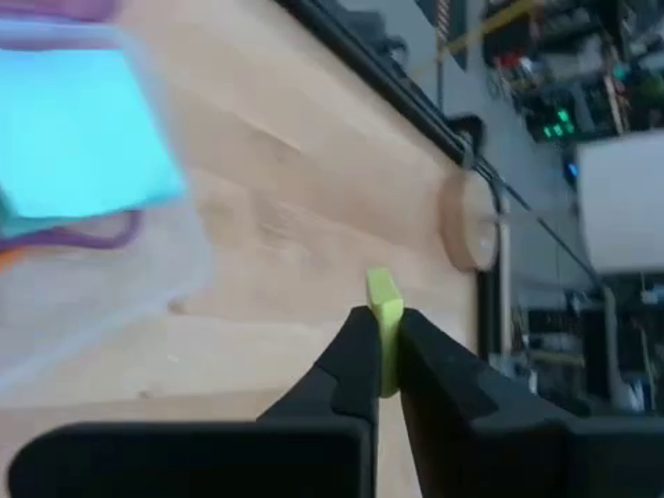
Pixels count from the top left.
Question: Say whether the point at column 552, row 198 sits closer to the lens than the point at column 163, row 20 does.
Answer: no

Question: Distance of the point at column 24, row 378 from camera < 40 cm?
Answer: yes

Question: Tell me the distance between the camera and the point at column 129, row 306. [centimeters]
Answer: 25 cm

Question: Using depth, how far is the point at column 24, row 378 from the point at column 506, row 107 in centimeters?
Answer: 456 cm

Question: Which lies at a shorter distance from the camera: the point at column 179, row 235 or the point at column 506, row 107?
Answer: the point at column 179, row 235

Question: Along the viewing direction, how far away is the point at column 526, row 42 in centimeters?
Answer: 354 cm

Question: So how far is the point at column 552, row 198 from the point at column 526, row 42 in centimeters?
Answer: 219 cm

